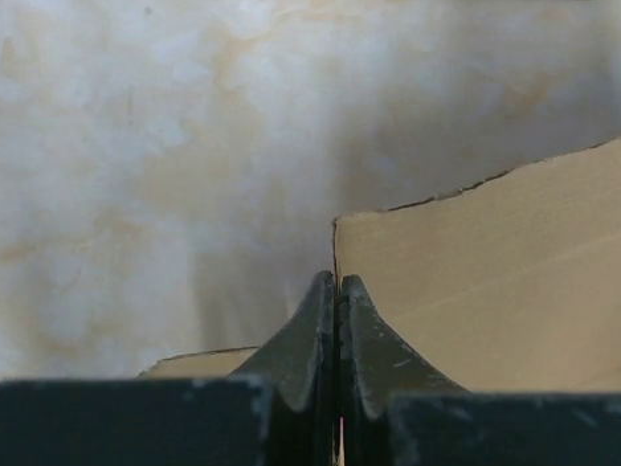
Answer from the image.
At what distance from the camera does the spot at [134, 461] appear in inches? 1.3 inches
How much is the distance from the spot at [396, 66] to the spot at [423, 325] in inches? 6.9 inches
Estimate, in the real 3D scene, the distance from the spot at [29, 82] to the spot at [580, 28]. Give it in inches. 13.6 inches
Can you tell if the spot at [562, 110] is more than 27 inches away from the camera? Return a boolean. false
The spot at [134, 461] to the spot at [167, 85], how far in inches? 11.1 inches
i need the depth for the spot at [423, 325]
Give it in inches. 8.3 inches
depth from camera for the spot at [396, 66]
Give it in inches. 12.4 inches
